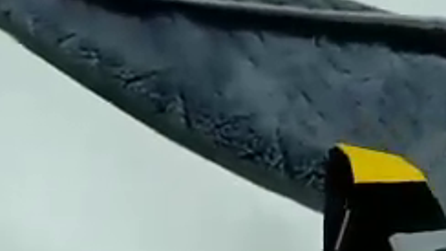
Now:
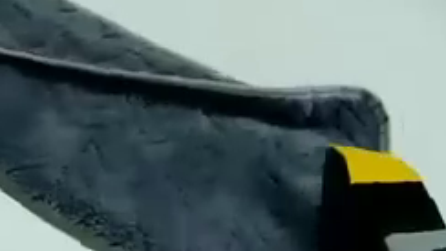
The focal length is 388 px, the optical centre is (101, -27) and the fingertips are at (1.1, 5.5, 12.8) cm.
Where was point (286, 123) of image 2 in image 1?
out of view
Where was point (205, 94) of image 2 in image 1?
[392, 30]
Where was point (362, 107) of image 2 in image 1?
out of view
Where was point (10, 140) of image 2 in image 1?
[205, 91]
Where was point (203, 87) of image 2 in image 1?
[390, 22]
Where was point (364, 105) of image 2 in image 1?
out of view
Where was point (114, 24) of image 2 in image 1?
out of view
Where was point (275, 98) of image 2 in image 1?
out of view
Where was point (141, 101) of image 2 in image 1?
[333, 43]
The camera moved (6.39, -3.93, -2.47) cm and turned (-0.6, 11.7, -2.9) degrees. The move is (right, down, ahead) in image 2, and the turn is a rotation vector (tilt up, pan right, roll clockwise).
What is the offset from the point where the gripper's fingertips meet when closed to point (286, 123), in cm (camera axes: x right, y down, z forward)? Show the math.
Match in image 1: out of view, so can't triangulate
Estimated depth ≈ 22.9 cm
Right of the camera ≈ 12.6 cm
Down from the camera ≈ 10.2 cm
Offset = (right, down, depth) - fingertips = (12.6, 10.2, 22.9) - (1.1, 5.5, 12.8) = (11.5, 4.7, 10.1) cm
Is that point where the fingertips would close? no
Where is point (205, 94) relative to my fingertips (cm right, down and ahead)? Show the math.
Match in image 1: (392, 30)
Lens distortion: too large to triangulate
Estimated depth ≈ 24.9 cm
Right of the camera ≈ 7.1 cm
Down from the camera ≈ 8.2 cm
Offset = (right, down, depth) - fingertips = (7.1, 8.2, 24.9) - (1.1, 5.5, 12.8) = (6.0, 2.7, 12.1) cm
Is that point where the fingertips would close? no
